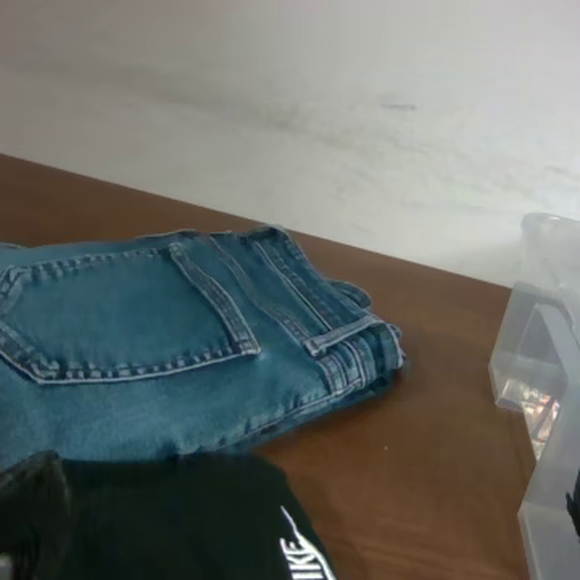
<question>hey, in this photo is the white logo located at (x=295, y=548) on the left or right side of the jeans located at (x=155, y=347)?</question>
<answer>right</answer>
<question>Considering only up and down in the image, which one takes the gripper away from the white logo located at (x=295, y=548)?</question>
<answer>up</answer>
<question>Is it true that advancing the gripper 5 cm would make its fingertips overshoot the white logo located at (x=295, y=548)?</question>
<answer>no</answer>
